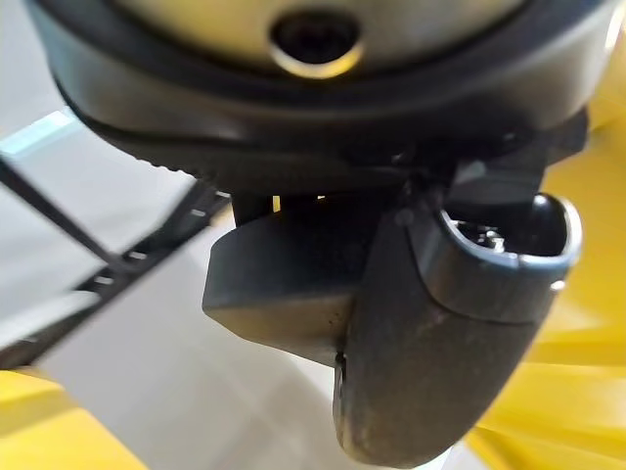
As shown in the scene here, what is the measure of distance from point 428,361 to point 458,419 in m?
0.021

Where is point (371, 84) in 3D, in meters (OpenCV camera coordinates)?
(0.007, -0.026, 0.047)

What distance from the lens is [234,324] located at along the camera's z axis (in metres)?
0.091

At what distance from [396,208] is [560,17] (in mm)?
37

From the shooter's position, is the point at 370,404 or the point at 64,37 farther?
the point at 370,404

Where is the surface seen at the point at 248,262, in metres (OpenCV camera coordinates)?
(-0.023, 0.005, 0.087)

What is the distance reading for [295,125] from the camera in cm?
5.1

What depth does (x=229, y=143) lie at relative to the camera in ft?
0.182

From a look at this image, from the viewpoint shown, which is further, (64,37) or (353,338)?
(353,338)

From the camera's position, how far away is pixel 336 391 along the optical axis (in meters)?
0.085

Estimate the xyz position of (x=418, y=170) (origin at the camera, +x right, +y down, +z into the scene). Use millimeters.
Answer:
(18, -15, 58)

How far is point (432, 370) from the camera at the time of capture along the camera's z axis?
0.064 m

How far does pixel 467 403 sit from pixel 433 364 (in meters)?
0.015

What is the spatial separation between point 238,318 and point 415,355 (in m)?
0.052

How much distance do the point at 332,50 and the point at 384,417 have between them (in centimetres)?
7.9

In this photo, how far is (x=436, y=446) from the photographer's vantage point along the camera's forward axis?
0.248ft

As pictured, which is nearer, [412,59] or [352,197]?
[412,59]

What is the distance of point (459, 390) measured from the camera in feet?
0.216

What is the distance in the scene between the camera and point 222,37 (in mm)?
43

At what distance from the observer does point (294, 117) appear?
50 mm

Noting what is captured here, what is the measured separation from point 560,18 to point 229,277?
0.090 m
